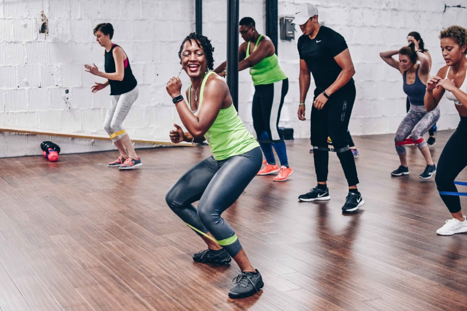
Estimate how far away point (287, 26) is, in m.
7.949
